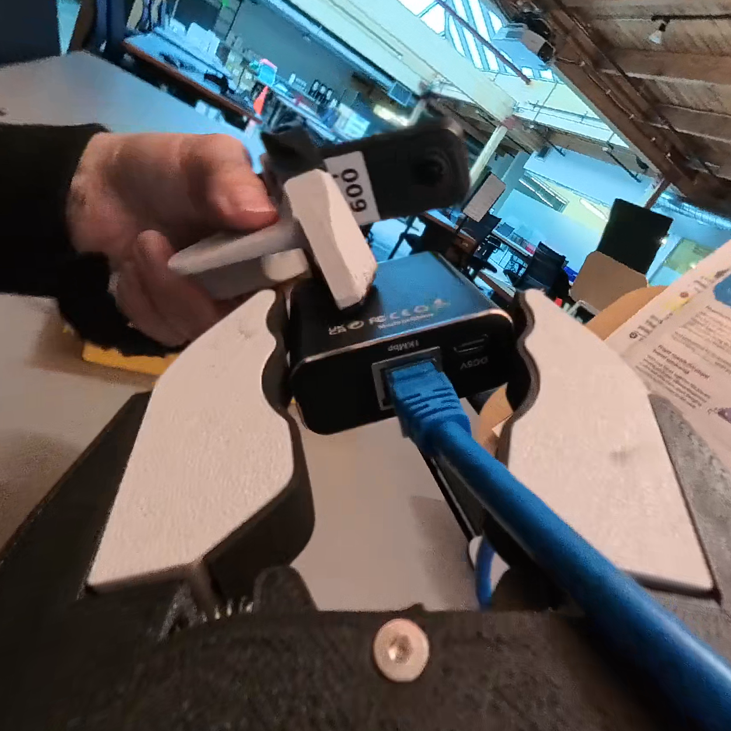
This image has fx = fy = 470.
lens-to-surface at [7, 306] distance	39.0 centimetres
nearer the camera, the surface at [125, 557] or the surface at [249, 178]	The surface at [125, 557]
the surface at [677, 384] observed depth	35.2 centimetres
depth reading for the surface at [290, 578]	6.4 centimetres
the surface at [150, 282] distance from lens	18.7 centimetres
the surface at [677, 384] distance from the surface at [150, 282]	36.9 centimetres
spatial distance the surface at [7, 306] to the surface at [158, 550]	41.5 centimetres
